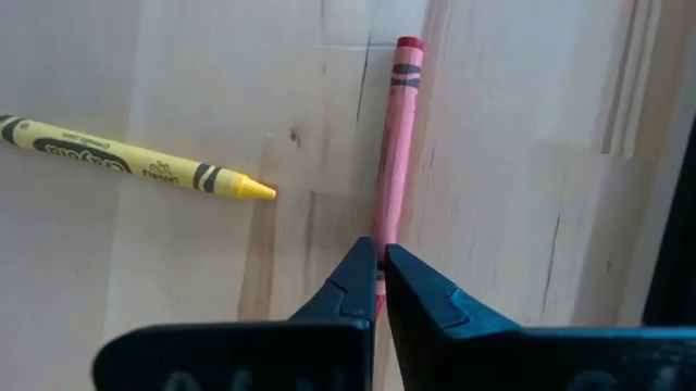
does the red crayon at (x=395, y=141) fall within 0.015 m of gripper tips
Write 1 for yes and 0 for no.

0

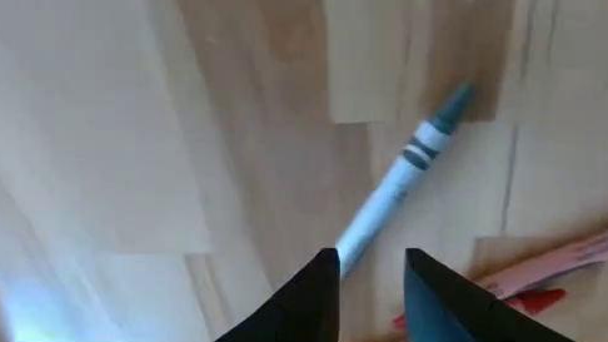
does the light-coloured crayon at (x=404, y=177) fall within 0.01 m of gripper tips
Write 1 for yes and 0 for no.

0

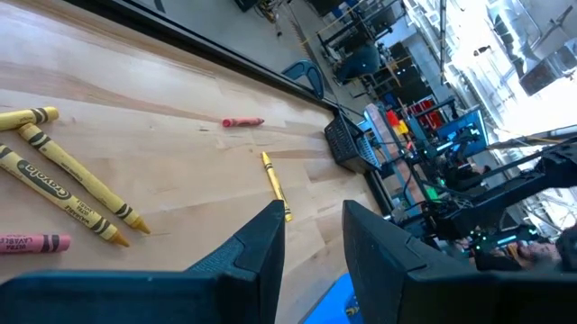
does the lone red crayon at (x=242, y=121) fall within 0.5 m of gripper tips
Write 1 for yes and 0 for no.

1

